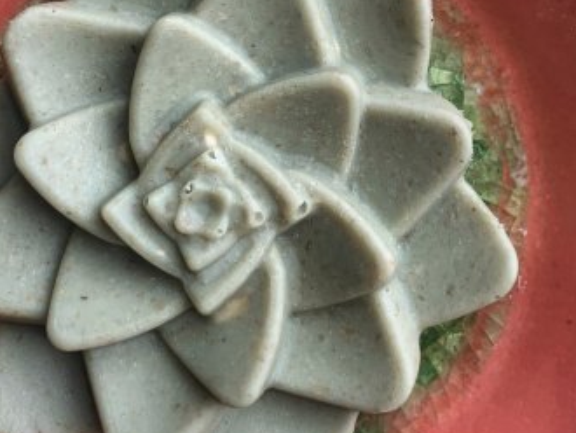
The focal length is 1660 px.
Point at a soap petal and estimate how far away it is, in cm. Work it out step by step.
Pixel: (234, 337)
Endpoints: (203, 383), (283, 268)
Size in pixels = sqrt((283 - 203)^2 + (383 - 268)^2) = 140 px
Real size: about 1.7 cm
Distance from the camera = focal length * real size / size in pixels = 1660 * 1.7 / 140 = 20.2 cm
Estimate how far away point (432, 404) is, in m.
0.230
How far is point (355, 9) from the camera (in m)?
0.212
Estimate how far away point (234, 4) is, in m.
0.208
